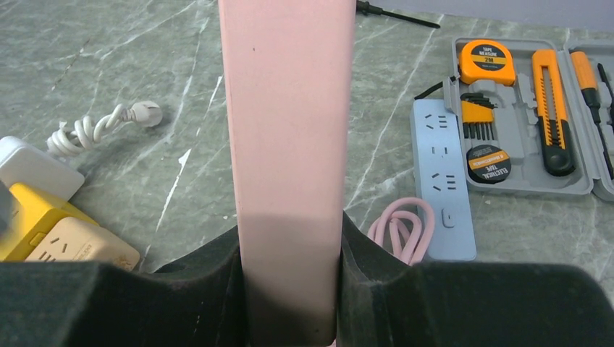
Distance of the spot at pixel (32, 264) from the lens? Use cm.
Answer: 3.4 cm
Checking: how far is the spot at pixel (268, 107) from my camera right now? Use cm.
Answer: 7.2 cm
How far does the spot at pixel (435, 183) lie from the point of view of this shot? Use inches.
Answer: 12.1 in
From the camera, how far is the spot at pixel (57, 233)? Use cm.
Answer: 27.5 cm
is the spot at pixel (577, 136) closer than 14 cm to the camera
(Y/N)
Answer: N
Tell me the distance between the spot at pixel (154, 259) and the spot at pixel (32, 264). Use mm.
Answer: 323 mm
